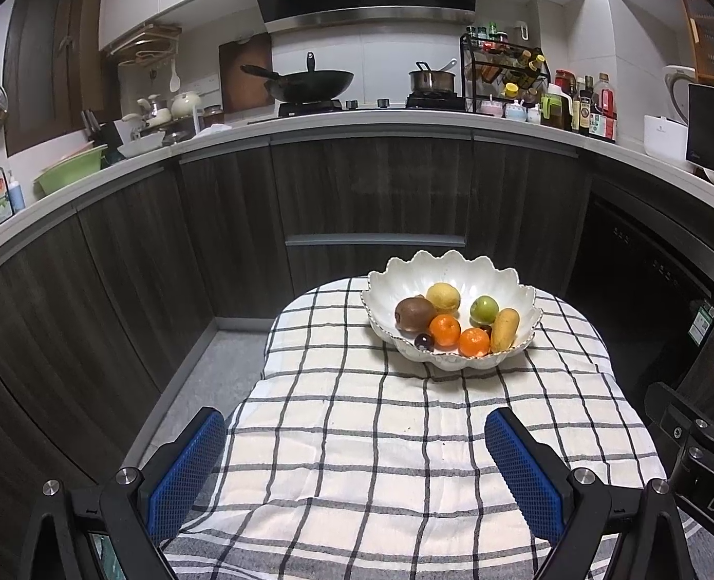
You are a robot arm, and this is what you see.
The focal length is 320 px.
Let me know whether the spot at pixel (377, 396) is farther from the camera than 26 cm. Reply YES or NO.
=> YES
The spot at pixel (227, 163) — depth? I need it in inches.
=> I'd say 35.6 in.
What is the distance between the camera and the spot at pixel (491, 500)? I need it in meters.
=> Maybe 0.254 m.
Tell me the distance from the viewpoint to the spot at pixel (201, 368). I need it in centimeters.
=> Approximately 112.3 cm.
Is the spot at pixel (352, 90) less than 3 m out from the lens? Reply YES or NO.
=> YES
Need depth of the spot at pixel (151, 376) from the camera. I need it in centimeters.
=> Roughly 84.4 cm.
